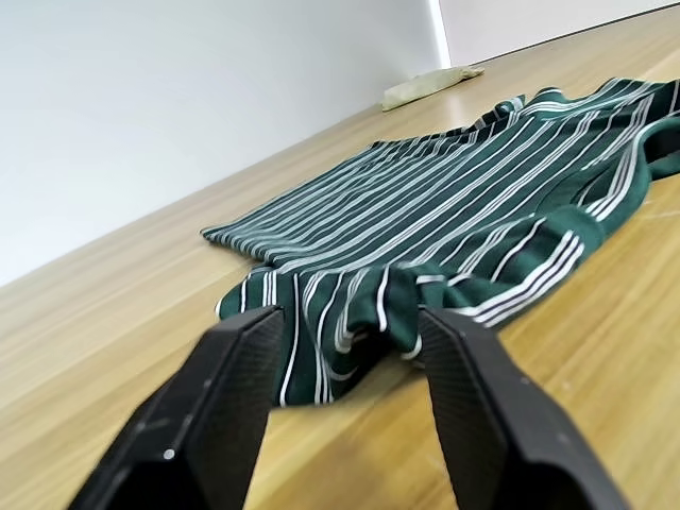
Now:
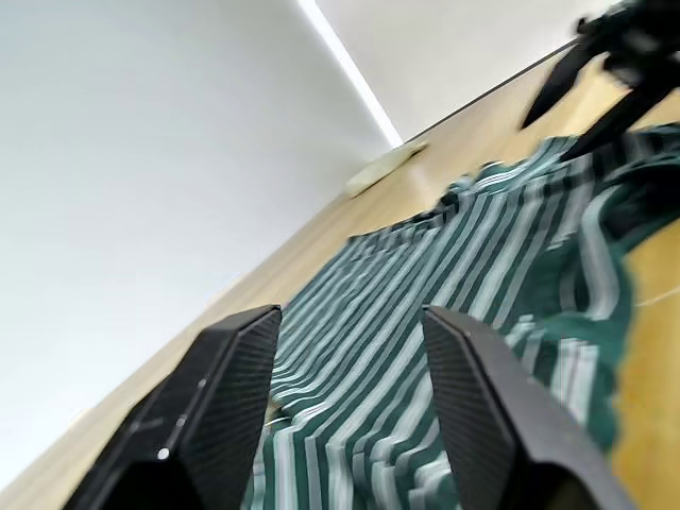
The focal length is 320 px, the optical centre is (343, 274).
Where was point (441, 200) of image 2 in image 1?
[483, 117]
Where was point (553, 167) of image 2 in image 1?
[611, 105]
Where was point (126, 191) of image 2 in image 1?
[147, 19]
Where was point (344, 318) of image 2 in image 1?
[351, 205]
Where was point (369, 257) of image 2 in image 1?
[390, 161]
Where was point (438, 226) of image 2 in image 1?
[471, 142]
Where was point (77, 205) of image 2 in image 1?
[93, 19]
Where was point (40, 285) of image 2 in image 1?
[44, 97]
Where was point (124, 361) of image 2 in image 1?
[120, 203]
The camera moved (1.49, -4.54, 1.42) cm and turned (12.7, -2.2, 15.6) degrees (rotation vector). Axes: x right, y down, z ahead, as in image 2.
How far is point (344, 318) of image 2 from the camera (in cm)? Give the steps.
In image 1: (351, 205)
Lens distortion: small
With the camera's turn undone = (351, 205) rotated by (-12.7, 2.2, -15.6) degrees = (354, 275)
Shift in y = 275 − 318 = -43 px
Pixels from centre = 275 − 274 = 1 px
Depth = (focal length × move down − pixels from centre × move ahead) / shift = (320 × (-4.54) − 1 × 1.42) / (-43) = (-1452.8 − 1.42) / (-43) = -1454.22 / (-43) = 33.8 cm
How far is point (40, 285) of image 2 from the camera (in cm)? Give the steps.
In image 1: (44, 97)
Lens distortion: small
With the camera's turn undone = (44, 97) rotated by (-12.7, 2.2, -15.6) degrees = (60, 258)
Shift in y = 258 − 285 = -27 px
Pixels from centre = 258 − 274 = -16 px
Depth = (focal length × move down − pixels from centre × move ahead) / shift = (320 × (-4.54) − (-16) × 1.42) / (-27) = (-1452.8 − (-22.72)) / (-27) = -1430.08 / (-27) = 53.0 cm
